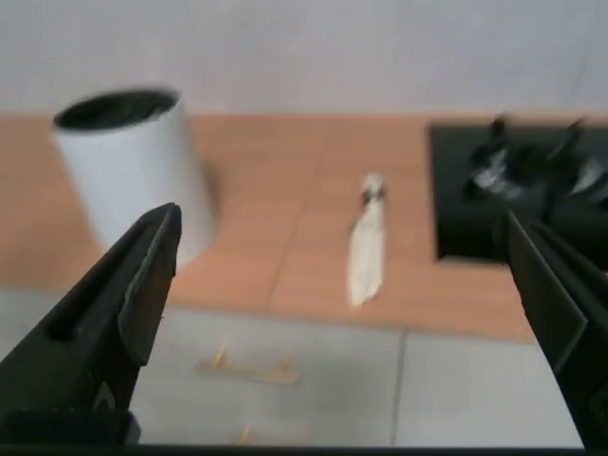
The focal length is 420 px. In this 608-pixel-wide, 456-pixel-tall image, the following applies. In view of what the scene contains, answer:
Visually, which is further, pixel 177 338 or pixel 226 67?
pixel 226 67

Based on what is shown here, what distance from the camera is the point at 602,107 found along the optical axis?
85.1 centimetres

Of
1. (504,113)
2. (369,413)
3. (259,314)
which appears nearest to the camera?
(259,314)

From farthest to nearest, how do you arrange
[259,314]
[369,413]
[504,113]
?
1. [504,113]
2. [369,413]
3. [259,314]

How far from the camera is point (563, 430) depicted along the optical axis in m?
0.600

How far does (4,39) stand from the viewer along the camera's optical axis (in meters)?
1.004

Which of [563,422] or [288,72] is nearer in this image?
[563,422]

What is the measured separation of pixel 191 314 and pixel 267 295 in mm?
115

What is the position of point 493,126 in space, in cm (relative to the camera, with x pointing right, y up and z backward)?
(34.7, 18.7, -75.4)

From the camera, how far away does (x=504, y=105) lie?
0.884 m

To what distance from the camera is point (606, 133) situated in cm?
74.6

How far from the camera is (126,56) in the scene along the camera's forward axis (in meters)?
0.972

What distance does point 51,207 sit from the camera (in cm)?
70.7

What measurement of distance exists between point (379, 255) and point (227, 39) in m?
0.642

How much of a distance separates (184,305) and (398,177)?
15.56 inches

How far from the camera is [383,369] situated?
560mm

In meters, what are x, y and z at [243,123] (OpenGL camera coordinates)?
(-0.134, 0.232, -0.922)

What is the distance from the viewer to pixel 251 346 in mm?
571

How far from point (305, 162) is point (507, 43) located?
0.472 meters

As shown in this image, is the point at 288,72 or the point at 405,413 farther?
the point at 288,72

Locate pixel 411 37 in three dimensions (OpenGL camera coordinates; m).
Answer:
(0.216, 0.385, -0.831)

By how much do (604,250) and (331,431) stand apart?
50.6 cm

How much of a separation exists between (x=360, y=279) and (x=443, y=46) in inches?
23.12
